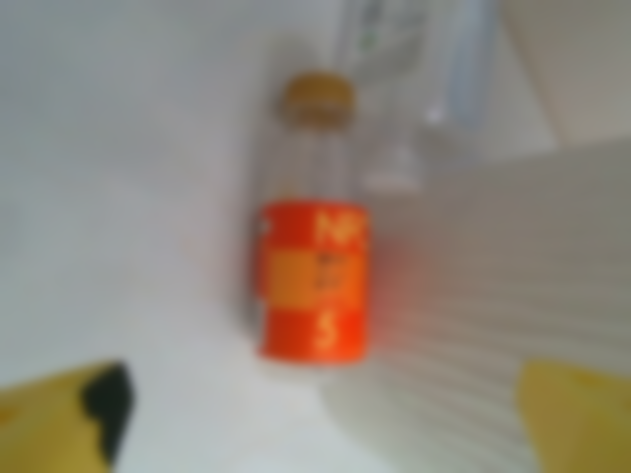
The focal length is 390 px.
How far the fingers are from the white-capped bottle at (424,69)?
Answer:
Approx. 0.182 m.
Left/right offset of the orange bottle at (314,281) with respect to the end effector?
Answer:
Left by 0.003 m.
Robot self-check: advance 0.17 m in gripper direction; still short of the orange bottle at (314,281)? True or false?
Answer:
False.
